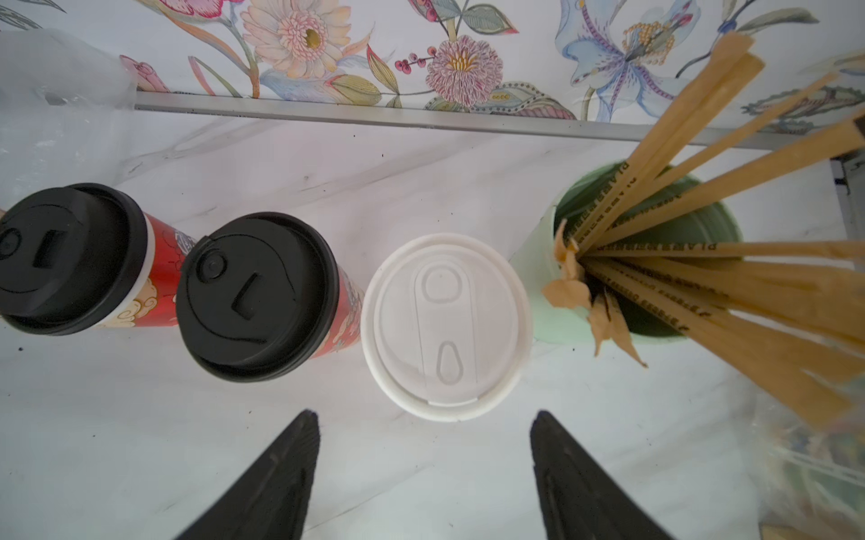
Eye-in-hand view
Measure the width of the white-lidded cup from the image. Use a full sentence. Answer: From the image, the width of the white-lidded cup is estimated at 0.084 meters.
